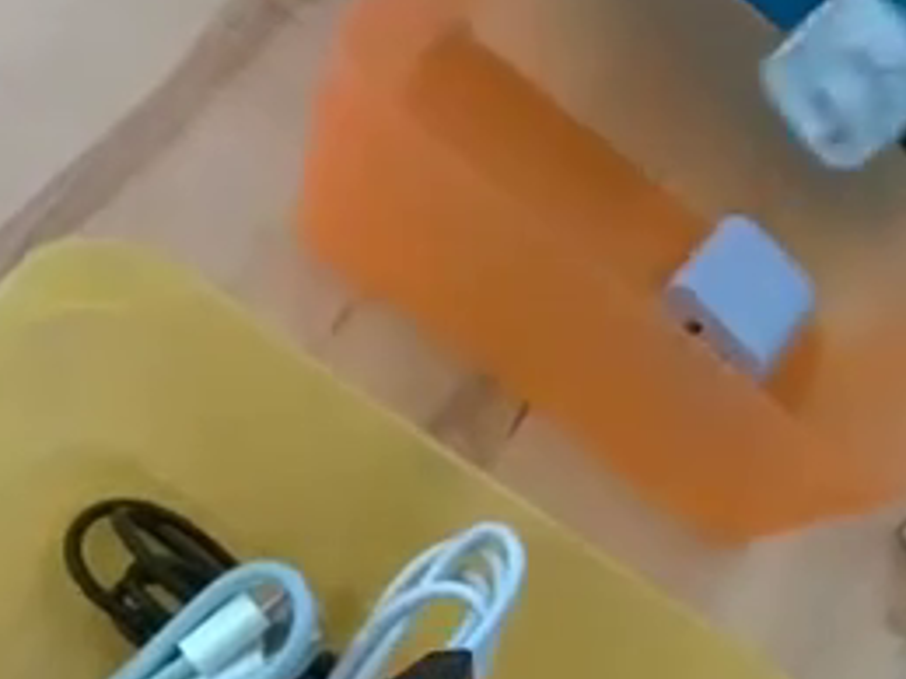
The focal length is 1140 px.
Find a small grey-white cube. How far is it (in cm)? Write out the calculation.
Location: (743, 292)
Edges: (696, 253), (794, 337)
Size in the image = √((794 − 696)² + (337 − 253)²) = 129 px
Actual size ≈ 4.1 cm
Distance from the camera = focal length × actual size ÷ size in the image = 1140 × 4.1 ÷ 129 = 36.2 cm
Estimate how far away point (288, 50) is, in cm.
33.3
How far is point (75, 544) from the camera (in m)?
0.25
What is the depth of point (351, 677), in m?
0.24
